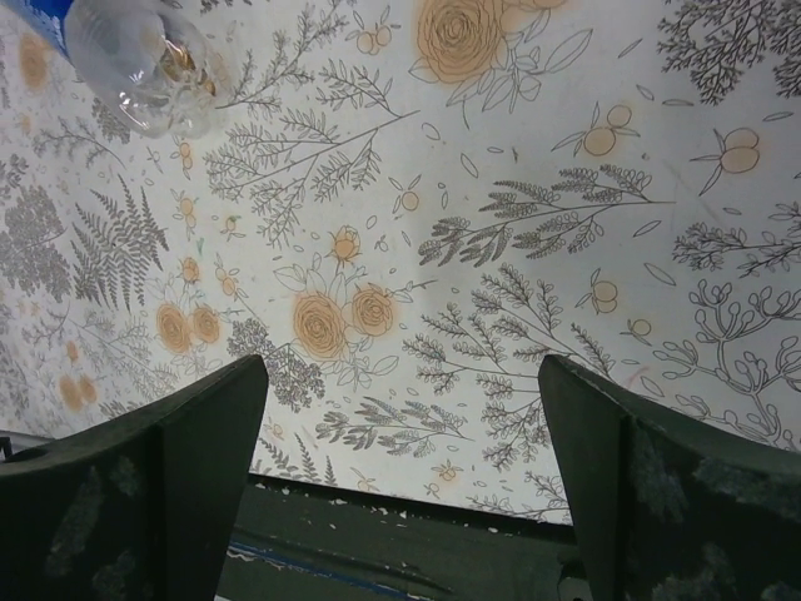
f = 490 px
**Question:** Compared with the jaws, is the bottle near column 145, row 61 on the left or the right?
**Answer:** Left.

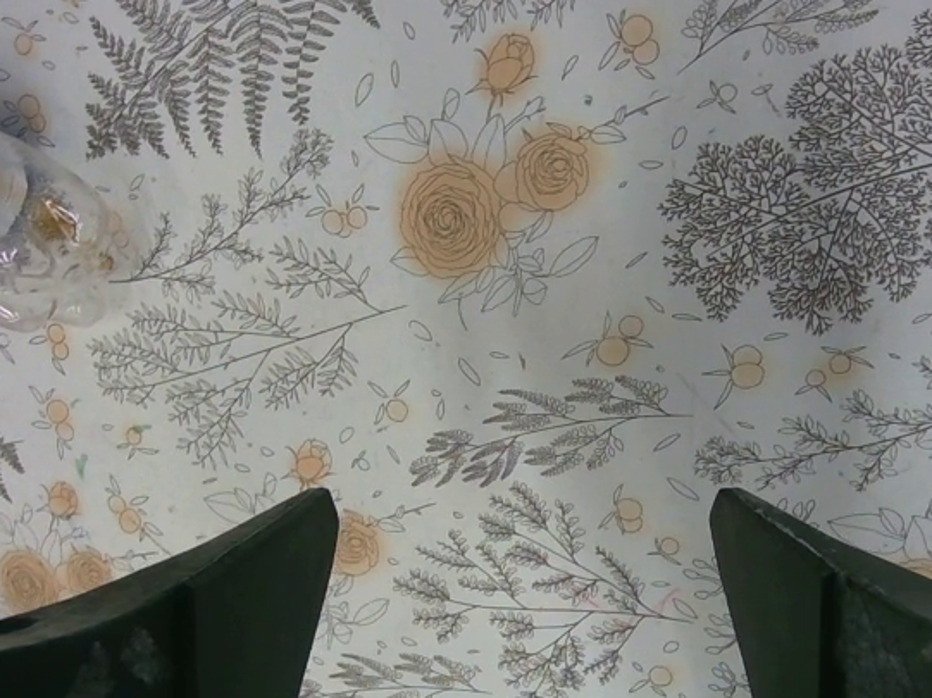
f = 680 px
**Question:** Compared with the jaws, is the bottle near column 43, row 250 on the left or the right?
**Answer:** Left.

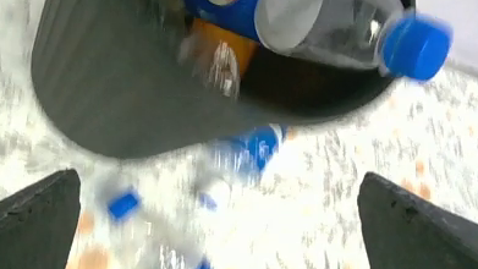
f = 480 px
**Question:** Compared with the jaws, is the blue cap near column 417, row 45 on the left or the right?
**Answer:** Right.

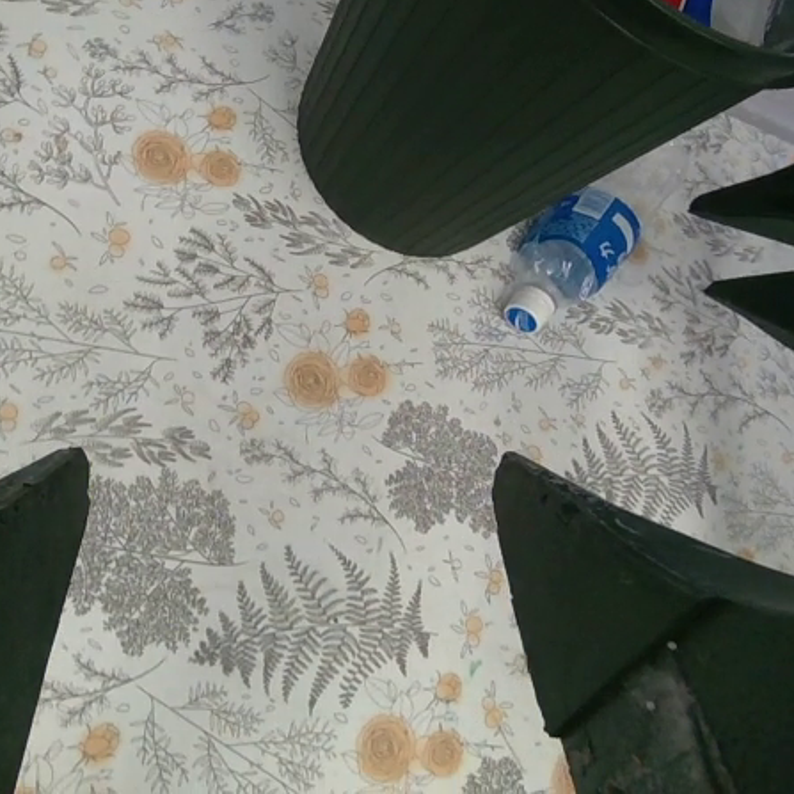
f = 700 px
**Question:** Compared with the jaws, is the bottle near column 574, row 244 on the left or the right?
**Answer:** Right.

